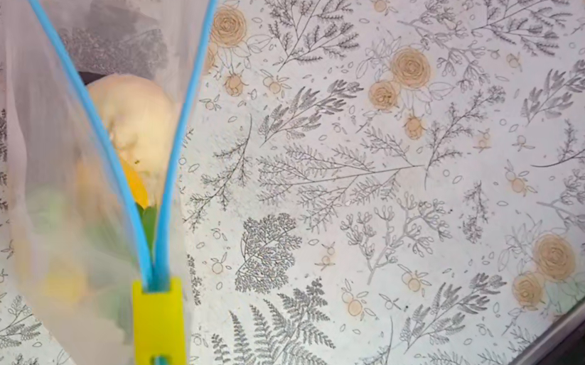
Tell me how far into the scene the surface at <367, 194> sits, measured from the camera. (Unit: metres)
0.466
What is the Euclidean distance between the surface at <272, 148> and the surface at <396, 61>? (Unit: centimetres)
15.3
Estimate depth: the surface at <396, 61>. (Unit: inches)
19.7
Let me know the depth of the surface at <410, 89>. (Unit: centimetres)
49.9
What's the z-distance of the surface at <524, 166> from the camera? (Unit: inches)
20.6
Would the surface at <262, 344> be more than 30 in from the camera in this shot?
No.
